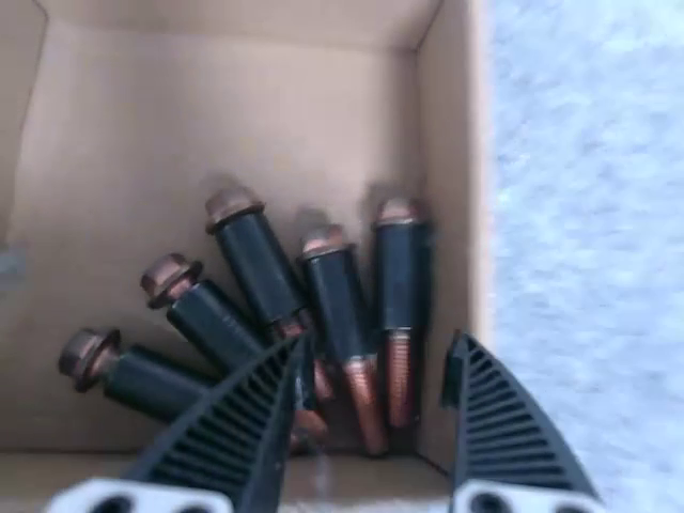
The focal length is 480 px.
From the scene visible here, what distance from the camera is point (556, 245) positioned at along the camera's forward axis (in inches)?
7.48

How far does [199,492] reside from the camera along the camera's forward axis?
74 millimetres

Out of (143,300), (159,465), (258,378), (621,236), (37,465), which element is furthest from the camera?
(621,236)

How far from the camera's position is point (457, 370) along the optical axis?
114 millimetres

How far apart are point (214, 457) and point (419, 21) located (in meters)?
0.160

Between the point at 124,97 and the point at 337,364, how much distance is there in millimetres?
125

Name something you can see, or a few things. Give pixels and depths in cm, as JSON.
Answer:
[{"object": "box wall", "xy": [454, 160], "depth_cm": 15.9}]

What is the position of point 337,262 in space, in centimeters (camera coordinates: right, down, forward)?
(-0.6, 0.2, 16.1)

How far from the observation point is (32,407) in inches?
6.19

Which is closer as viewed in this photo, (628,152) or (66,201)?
(66,201)

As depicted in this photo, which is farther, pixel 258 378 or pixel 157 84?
pixel 157 84

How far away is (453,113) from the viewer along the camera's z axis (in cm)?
16.2

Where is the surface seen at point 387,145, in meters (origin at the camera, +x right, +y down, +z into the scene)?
(0.013, -0.043, 0.186)

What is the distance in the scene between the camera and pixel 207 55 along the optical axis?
0.185 meters

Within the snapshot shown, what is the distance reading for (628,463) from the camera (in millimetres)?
178

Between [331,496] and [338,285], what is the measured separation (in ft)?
0.206

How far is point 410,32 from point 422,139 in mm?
39

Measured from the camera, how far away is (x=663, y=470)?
179 millimetres
